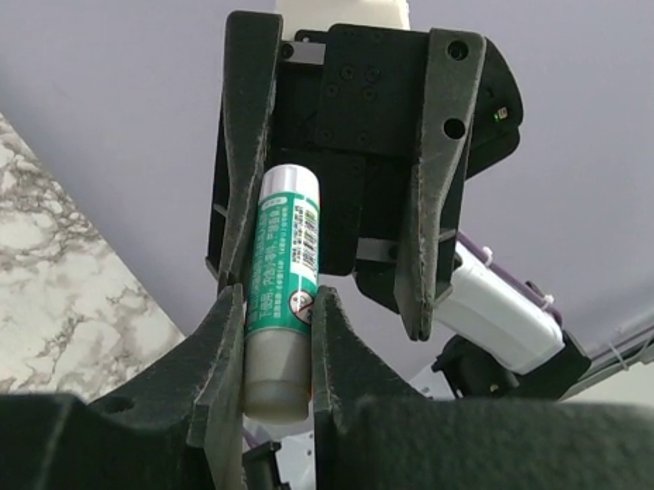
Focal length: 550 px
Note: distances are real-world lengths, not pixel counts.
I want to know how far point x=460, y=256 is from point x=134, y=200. about 58.3 centimeters
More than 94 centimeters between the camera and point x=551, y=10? no
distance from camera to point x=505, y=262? about 81.4 centimeters
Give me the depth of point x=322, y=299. about 13.1 centimeters
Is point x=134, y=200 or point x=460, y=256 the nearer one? point x=460, y=256
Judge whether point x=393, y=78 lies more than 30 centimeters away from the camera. no
